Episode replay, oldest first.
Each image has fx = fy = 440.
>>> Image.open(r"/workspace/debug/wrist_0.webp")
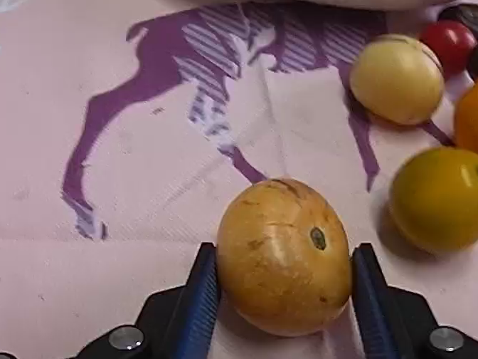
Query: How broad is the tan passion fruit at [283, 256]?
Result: Approximately 3.6 cm
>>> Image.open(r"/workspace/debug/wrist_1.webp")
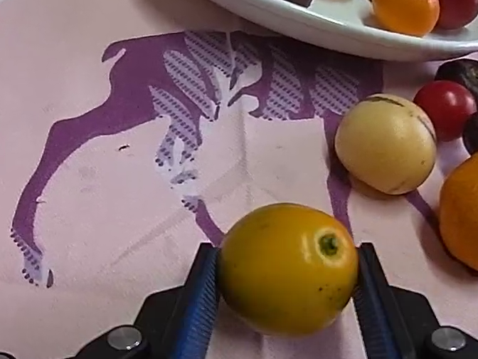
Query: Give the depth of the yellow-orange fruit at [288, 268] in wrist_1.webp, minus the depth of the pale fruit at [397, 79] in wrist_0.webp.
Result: -7.0 cm
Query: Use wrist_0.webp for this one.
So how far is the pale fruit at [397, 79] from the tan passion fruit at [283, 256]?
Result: Approximately 9.7 cm
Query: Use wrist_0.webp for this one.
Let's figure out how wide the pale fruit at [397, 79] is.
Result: Approximately 4.0 cm
